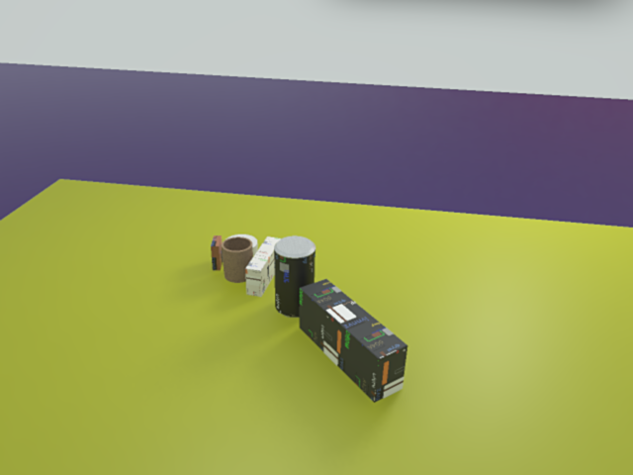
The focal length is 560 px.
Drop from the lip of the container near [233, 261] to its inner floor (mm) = 57
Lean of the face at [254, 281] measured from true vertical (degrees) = 0
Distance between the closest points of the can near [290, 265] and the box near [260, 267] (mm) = 32
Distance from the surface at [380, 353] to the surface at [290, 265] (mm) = 216
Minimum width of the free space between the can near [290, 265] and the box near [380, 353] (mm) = 20
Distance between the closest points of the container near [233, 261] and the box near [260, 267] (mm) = 8
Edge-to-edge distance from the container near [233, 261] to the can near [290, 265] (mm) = 84
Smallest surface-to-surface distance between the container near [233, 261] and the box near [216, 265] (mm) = 10
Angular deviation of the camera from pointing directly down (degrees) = 61
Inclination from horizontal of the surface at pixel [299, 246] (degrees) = 0
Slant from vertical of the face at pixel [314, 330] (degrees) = 0
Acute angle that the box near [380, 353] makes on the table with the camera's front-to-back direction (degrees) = 34
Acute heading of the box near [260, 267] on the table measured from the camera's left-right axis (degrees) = 76
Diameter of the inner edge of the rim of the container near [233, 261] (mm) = 49
